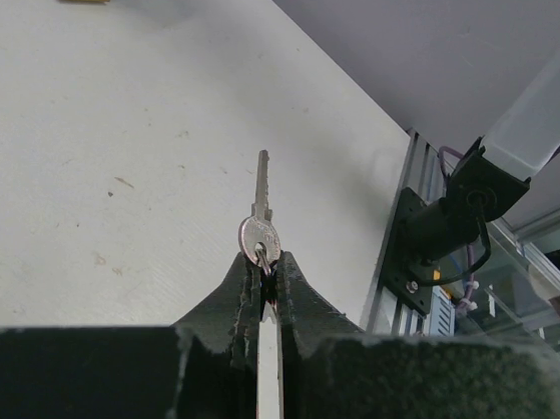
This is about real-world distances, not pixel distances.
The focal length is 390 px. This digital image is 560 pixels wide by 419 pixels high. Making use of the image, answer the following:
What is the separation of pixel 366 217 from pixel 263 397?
0.259m

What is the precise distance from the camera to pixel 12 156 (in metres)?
0.249

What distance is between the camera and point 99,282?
9.47 inches

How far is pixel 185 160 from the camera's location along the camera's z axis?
0.340 metres

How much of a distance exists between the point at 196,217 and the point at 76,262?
0.100m

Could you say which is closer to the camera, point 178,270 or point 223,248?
point 178,270

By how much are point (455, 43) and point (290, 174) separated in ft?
1.359

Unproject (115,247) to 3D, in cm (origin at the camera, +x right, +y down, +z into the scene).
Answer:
(-11.0, 2.5, 25.9)

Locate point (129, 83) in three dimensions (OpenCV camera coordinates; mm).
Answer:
(-135, -113, 348)

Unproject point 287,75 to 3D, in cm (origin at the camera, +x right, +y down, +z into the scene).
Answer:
(0.9, -18.4, 53.9)

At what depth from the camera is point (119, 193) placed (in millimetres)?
282

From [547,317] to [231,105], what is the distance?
635 mm

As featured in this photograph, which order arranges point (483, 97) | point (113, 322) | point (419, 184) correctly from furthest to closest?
point (483, 97) > point (419, 184) > point (113, 322)

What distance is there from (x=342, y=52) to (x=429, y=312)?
1.566ft

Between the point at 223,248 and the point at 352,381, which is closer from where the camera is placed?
the point at 352,381

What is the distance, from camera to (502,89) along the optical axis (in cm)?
64.9

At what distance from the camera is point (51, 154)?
10.48 inches

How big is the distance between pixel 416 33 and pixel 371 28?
7.4cm

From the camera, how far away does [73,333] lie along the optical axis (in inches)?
1.34

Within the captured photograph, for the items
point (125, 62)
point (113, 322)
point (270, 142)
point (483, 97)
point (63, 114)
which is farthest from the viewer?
point (483, 97)

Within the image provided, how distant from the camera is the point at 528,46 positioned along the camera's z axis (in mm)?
604

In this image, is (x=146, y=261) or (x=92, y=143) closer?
(x=146, y=261)

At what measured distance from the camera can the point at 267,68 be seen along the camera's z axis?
517mm
